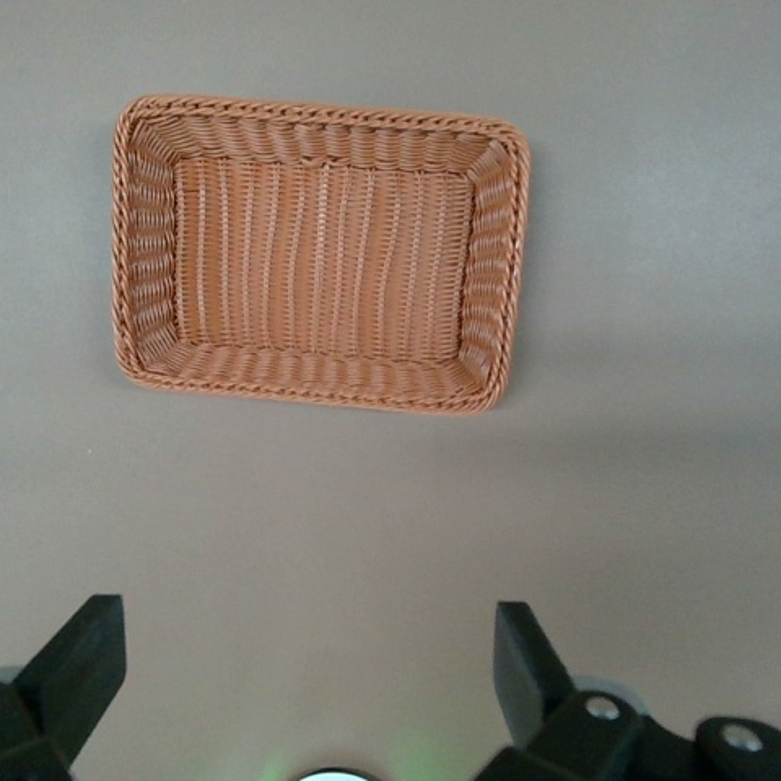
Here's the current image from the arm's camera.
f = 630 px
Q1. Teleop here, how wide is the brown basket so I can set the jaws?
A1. 24.3 centimetres

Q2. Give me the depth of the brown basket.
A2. 58.6 centimetres

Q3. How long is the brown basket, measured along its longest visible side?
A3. 34.4 centimetres

